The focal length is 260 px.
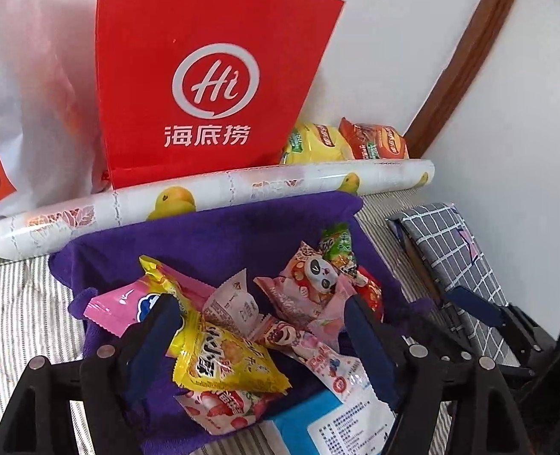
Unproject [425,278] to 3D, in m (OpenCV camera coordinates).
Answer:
(0.232, 0.079, 0.366)

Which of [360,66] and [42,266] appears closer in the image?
[42,266]

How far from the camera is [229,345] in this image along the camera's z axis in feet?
0.562

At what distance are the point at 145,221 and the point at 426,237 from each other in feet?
1.295

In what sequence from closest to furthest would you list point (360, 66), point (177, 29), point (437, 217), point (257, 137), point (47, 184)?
point (177, 29) → point (47, 184) → point (257, 137) → point (360, 66) → point (437, 217)

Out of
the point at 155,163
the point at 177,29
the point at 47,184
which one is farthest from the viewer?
the point at 155,163

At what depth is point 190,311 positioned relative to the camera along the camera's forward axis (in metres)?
0.183

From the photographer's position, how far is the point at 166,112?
0.726ft

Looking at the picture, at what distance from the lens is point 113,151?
22.7 centimetres

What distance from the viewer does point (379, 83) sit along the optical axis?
1.493ft

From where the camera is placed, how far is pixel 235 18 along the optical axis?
169mm

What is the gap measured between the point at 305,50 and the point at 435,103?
507 mm

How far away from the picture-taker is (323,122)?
19.29 inches

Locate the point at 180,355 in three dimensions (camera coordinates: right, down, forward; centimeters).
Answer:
(-7.5, 9.9, 17.4)

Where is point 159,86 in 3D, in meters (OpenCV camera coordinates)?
(-0.107, -0.128, 0.194)

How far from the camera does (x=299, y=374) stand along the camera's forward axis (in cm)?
22.1

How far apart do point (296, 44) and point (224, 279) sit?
0.253 meters

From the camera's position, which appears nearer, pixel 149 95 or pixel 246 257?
pixel 149 95

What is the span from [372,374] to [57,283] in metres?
0.290

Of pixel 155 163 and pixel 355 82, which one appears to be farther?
pixel 355 82

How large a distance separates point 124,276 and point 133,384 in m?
0.196

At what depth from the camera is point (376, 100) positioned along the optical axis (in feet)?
1.625

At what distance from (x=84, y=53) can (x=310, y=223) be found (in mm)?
361
